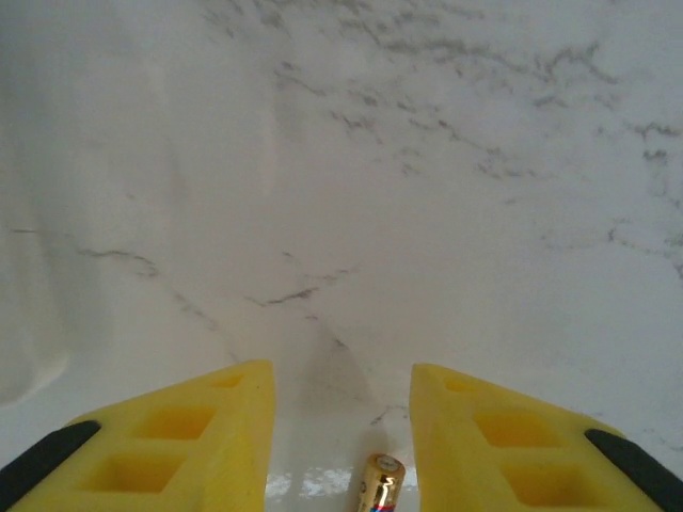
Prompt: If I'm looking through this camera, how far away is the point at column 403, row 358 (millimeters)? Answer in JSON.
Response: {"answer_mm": 110}

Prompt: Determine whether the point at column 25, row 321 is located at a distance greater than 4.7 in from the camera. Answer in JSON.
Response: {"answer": false}

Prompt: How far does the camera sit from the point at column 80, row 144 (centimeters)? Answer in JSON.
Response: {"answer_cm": 9.8}

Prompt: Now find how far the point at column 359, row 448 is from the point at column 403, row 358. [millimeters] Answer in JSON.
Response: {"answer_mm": 27}

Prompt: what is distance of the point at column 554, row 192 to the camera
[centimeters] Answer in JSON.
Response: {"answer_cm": 11.1}

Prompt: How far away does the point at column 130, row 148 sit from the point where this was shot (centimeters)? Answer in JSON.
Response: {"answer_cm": 9.9}

